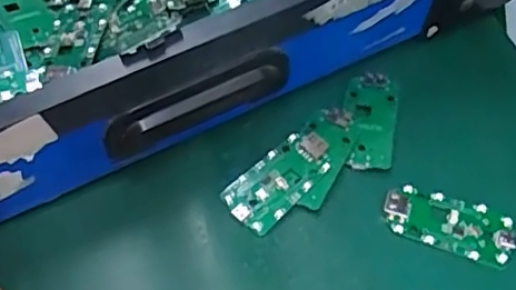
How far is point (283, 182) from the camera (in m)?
0.334
